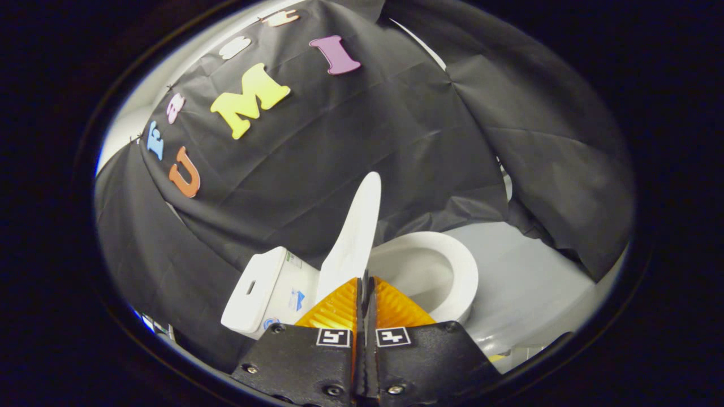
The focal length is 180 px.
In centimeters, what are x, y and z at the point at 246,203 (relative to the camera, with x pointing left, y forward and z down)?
(73.9, 94.4, -2.1)

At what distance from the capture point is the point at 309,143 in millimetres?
815

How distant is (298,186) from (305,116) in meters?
0.430

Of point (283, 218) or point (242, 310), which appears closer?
point (242, 310)

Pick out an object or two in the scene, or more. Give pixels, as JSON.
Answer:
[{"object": "white bowl", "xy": [452, 271]}, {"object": "white plastic toilet lid", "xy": [356, 231]}]

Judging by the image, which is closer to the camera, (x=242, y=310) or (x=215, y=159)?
(x=242, y=310)

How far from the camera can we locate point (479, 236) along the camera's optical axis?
835 mm

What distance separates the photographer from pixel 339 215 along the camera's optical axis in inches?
42.87

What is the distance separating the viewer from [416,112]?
2.470ft

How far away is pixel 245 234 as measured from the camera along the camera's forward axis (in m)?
1.065

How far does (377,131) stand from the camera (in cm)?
82.8

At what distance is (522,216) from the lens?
2.223ft

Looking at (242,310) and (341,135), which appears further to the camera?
(341,135)

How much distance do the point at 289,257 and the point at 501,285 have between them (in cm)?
83.3

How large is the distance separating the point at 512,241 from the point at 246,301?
1094mm

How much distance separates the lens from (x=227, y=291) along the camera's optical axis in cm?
90.3

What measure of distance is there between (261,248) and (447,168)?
1383mm

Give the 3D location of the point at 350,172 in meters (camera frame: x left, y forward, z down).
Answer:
(0.088, 0.939, -0.201)
